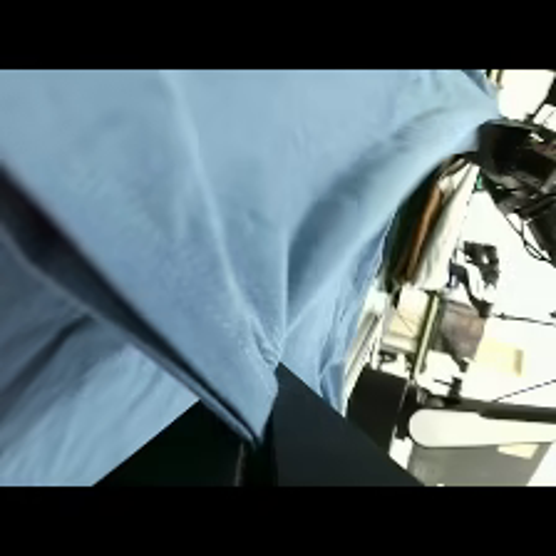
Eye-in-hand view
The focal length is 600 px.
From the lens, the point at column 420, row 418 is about 83.4 cm away.
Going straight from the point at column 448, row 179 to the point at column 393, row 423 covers 39.4 cm.
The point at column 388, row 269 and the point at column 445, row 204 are 14.1 cm apart.
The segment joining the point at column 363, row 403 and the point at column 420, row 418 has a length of 8.1 cm.
